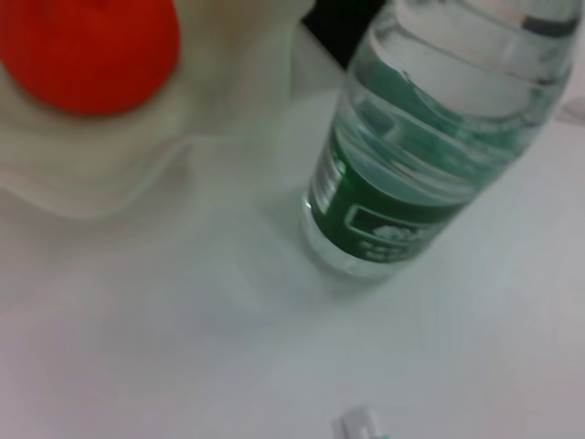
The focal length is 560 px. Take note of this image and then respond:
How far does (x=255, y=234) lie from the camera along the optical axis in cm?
25.7

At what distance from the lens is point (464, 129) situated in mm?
150

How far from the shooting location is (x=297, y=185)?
27.0 cm

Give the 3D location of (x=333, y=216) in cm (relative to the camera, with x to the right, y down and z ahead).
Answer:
(1.8, -0.2, 21.3)

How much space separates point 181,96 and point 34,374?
142mm

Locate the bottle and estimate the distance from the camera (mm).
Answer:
[411,164], 165 mm

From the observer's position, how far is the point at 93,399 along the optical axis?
0.220 m

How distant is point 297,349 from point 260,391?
2.3 centimetres

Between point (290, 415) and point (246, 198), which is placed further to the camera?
point (246, 198)

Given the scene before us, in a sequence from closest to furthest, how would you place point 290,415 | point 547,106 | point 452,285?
point 547,106, point 290,415, point 452,285

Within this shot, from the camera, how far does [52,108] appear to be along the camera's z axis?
0.266 m

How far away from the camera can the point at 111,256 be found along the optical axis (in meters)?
0.244

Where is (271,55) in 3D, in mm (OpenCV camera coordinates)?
(-6, -71, 239)

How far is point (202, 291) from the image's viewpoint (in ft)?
0.796

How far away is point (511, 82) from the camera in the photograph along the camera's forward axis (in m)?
0.140

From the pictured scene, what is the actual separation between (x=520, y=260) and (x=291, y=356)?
0.396 feet

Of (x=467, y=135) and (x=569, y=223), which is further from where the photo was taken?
(x=569, y=223)

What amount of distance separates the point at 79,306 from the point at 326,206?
0.112m
